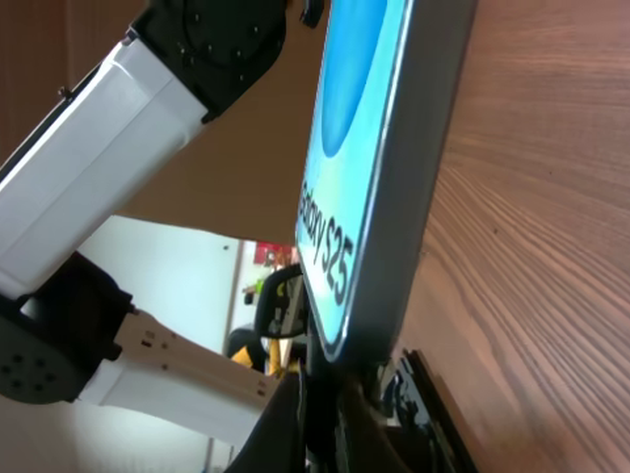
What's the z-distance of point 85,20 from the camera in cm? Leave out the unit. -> 72.6
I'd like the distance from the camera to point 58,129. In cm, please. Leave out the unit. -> 22.8
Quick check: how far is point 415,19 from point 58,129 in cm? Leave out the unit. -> 23.7
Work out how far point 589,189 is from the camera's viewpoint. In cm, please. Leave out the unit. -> 31.3
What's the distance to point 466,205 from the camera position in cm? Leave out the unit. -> 48.5
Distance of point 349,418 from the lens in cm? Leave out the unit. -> 6.9
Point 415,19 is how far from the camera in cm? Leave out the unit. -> 4.6
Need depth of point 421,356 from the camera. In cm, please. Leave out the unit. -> 53.8
